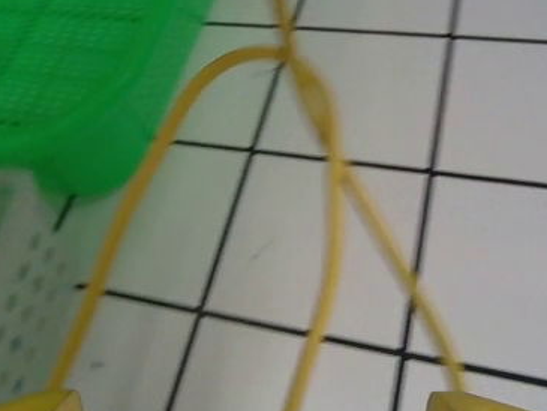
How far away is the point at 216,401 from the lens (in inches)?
10.75

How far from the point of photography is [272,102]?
36.0 cm

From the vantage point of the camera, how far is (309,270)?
0.300 meters

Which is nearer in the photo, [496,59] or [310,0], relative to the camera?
[496,59]

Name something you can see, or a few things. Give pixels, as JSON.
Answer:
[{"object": "yellow cable", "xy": [331, 185]}]

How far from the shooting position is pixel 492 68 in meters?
0.347

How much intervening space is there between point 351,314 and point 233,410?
7.1 centimetres

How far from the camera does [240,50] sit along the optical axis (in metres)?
0.376

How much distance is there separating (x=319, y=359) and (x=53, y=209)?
0.177 m

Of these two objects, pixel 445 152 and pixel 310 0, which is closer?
pixel 445 152

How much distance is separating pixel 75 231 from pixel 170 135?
7.8cm

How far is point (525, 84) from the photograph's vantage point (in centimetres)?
33.8

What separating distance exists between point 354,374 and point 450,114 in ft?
0.509

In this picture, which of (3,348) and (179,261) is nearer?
(3,348)

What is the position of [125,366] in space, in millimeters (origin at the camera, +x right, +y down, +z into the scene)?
(-73, 79, 288)

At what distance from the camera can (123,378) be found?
285 mm

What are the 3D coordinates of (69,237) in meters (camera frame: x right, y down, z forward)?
(-0.116, 0.018, 0.331)

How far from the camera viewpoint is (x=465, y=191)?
1.014ft
